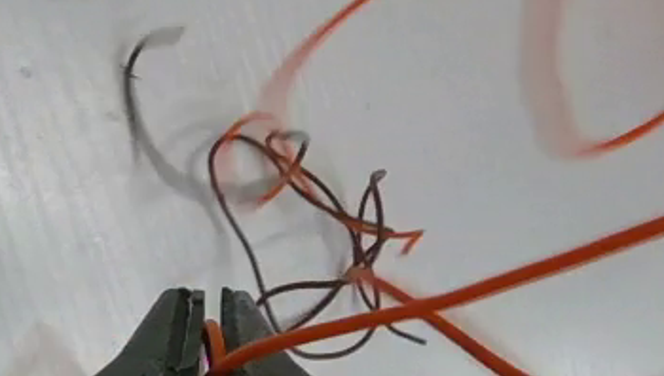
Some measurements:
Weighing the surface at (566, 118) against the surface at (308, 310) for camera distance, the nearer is the surface at (308, 310).
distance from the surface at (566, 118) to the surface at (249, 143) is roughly 15.6 cm
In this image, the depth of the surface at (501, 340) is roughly 32.4 cm.
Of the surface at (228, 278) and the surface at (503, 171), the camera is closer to the surface at (228, 278).
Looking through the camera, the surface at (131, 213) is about 22.3 cm away.
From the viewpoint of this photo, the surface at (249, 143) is 24.8 cm away.
